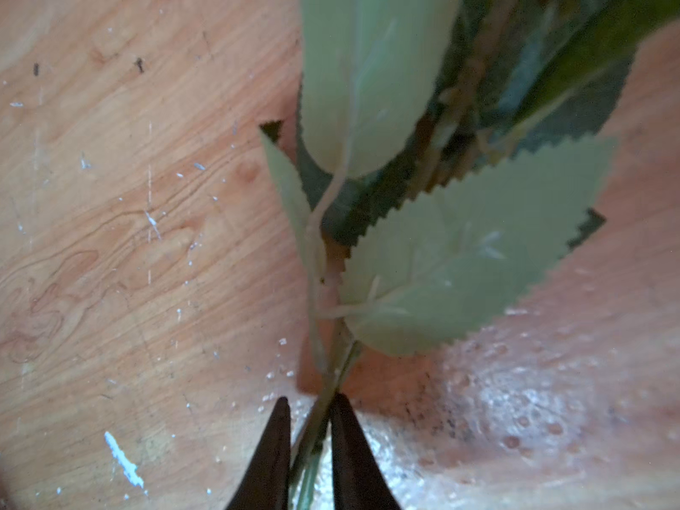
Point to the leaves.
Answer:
(466, 260)

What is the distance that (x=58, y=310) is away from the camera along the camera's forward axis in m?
0.12

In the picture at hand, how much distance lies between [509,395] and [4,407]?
0.780ft

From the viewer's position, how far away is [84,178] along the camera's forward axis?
115mm

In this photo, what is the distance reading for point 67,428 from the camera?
0.13 metres

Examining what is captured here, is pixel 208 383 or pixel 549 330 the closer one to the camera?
pixel 549 330

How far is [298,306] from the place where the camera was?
0.336ft

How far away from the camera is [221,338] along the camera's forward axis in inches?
4.31

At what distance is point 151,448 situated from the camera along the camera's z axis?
12.1 centimetres

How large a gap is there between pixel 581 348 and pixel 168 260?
142 mm

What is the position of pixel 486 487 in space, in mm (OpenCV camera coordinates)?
(45, 68, 97)

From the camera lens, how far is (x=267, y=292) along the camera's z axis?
10.4cm

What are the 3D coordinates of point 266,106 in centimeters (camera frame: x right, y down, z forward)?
(-2.7, -5.0, 9.8)

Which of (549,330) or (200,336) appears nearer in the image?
(549,330)

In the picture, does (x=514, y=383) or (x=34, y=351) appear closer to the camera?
(x=514, y=383)

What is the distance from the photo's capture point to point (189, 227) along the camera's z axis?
0.11 meters

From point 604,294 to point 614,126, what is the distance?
4.2 cm

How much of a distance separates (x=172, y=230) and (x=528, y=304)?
0.415ft
